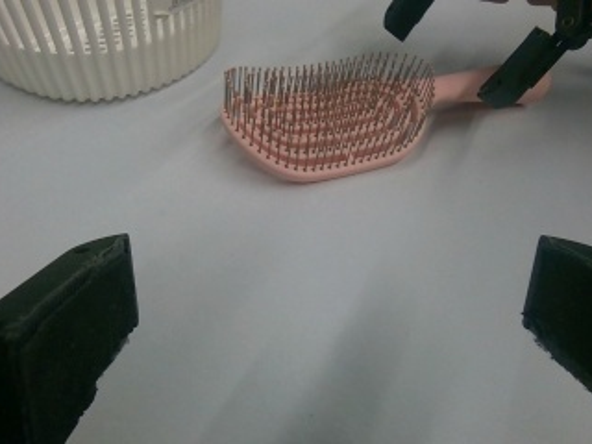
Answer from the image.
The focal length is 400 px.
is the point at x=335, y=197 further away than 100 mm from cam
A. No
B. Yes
B
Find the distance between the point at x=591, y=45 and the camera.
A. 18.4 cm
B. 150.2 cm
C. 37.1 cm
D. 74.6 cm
C
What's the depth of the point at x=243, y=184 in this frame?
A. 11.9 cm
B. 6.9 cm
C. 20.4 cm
C
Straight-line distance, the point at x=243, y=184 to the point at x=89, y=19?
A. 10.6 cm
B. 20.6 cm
A
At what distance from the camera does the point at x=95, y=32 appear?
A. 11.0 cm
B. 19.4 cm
B
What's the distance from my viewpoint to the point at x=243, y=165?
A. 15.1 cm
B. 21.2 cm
B
